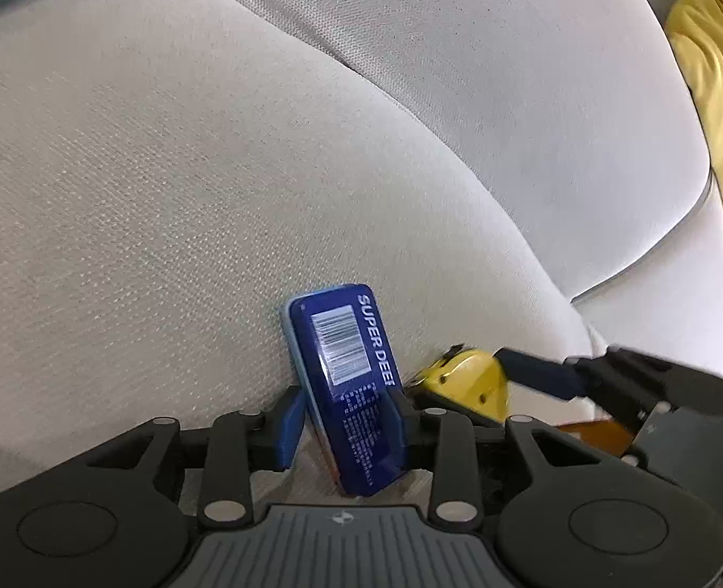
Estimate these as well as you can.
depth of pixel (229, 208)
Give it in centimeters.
16.8
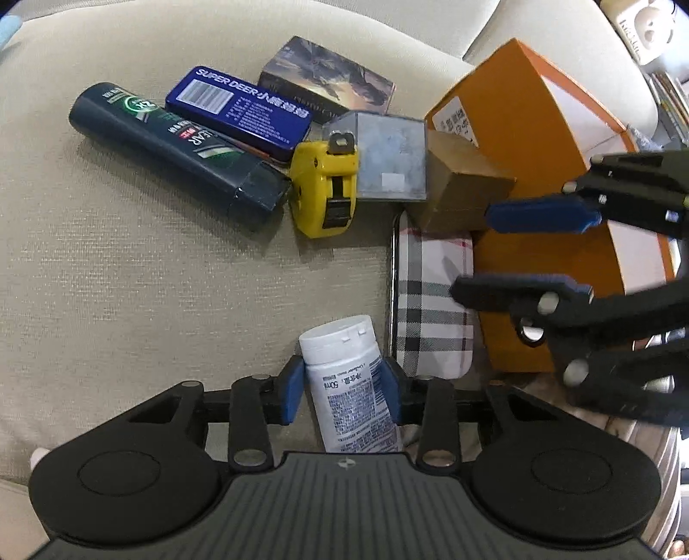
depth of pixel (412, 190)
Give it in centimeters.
16.3
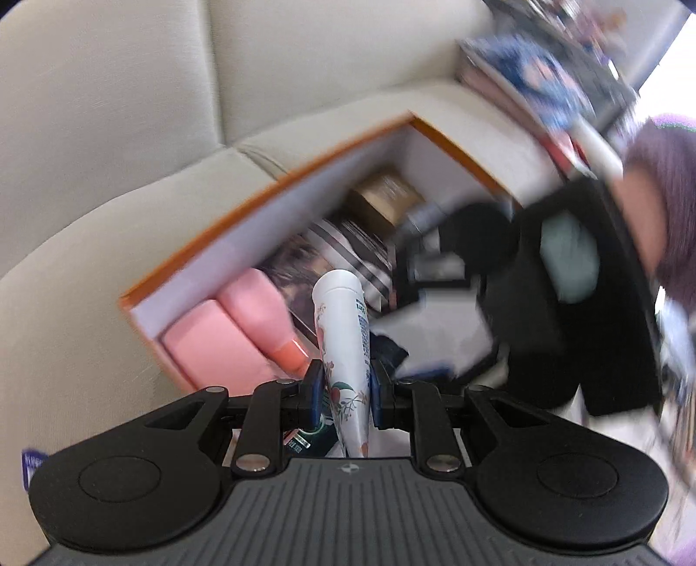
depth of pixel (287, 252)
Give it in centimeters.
28.6
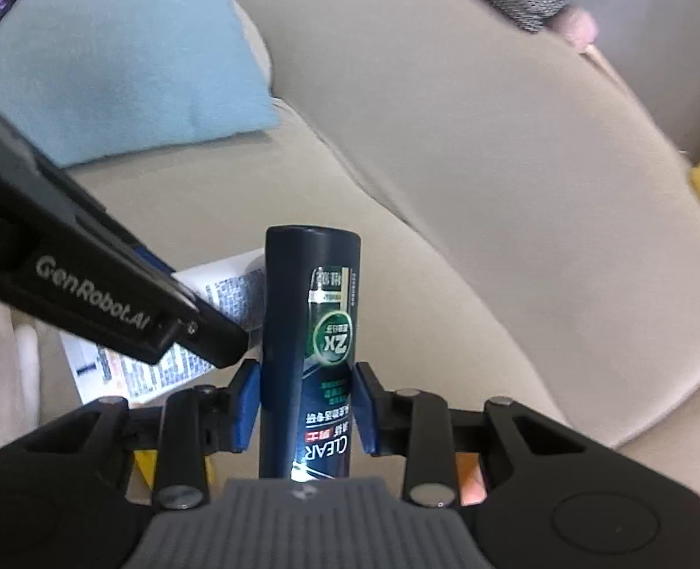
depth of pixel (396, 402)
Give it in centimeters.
10.5
